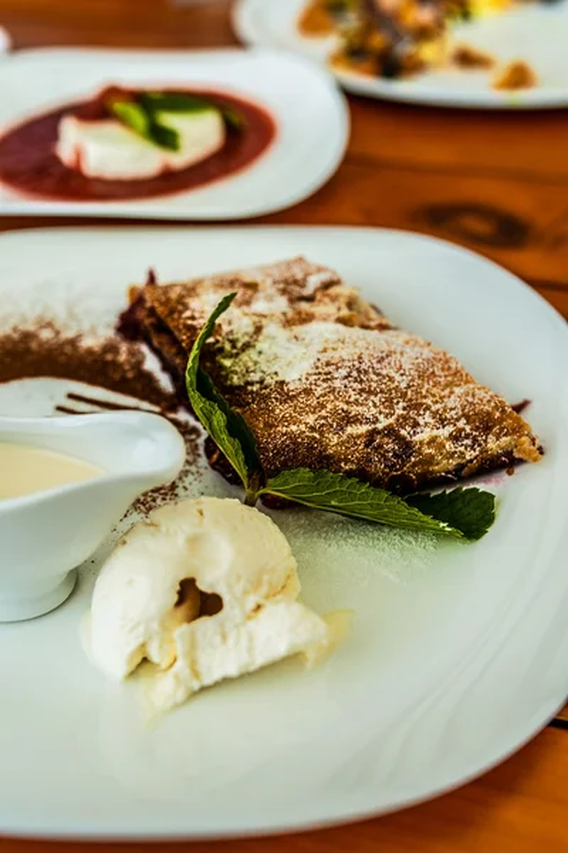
Range to the folded crepe at 332,377? Answer: ~17.4in
Estimate the camera's range to the green mint leaf at 352,499. Answer: ~15.9in
what's the real distance the green mint leaf at 352,499 to the folded crepe at 332,377 Answer: ~2.0in
